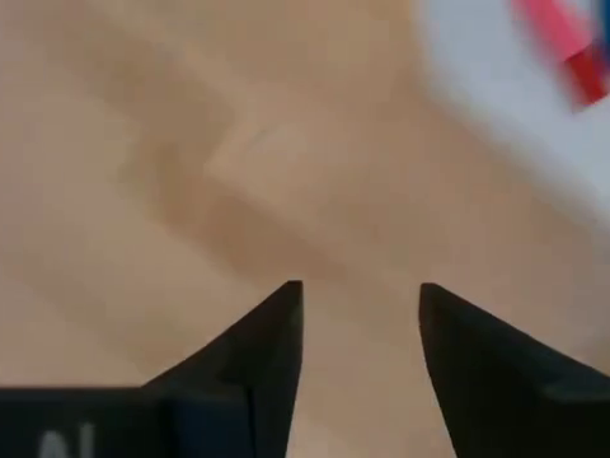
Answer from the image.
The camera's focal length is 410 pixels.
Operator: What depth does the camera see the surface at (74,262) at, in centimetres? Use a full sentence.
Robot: Relative to the camera, the surface at (74,262) sits at a depth of 28.1 centimetres.
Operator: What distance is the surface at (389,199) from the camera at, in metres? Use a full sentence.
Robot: The surface at (389,199) lies at roughly 0.256 metres from the camera.
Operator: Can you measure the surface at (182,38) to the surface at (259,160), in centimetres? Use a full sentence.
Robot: The surface at (259,160) lies at a distance from the surface at (182,38) of about 9.1 centimetres.
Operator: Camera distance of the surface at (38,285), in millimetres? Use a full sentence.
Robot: The range from the camera to the surface at (38,285) is 285 millimetres.
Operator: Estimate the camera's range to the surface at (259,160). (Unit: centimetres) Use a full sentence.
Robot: The camera sees the surface at (259,160) at a depth of 26.3 centimetres.
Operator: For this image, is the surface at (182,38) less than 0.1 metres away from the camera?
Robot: No
